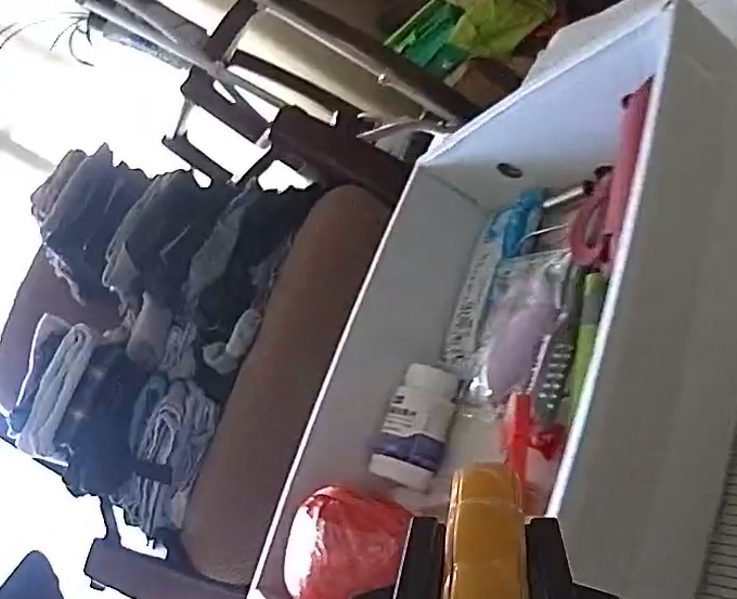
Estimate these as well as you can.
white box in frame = Yes.
